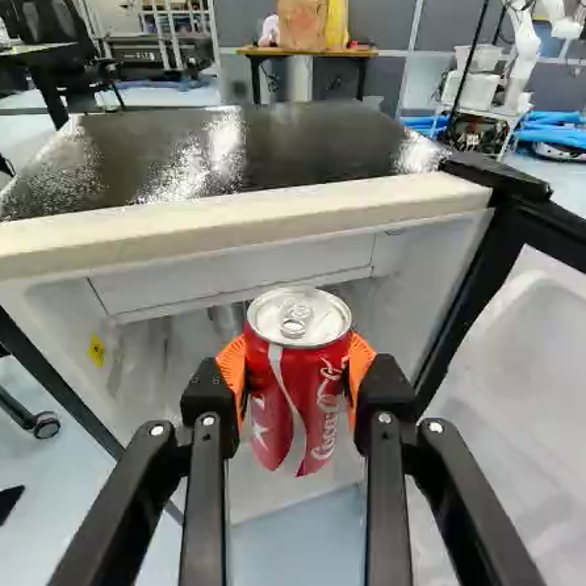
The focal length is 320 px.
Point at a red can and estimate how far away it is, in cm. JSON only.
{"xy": [297, 389], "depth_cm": 15.4}
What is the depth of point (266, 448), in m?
0.185
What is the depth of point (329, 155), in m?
0.345
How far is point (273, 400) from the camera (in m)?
0.161
